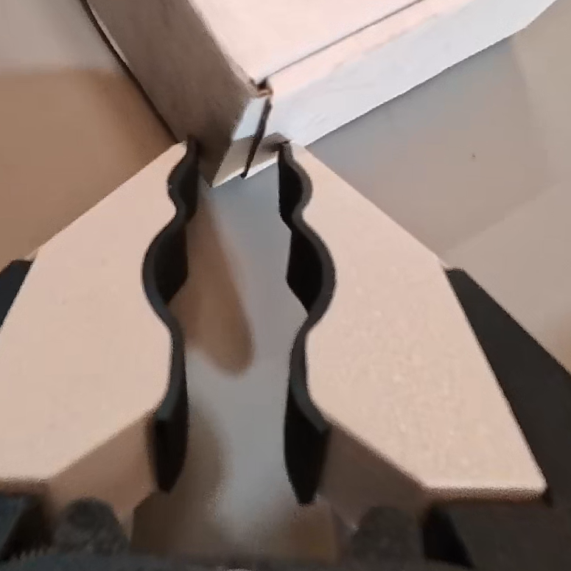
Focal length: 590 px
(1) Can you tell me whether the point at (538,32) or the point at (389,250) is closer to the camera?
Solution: the point at (389,250)
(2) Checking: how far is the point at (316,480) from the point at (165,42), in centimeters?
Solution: 10.1 cm
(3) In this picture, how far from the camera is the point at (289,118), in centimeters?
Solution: 12.9 cm
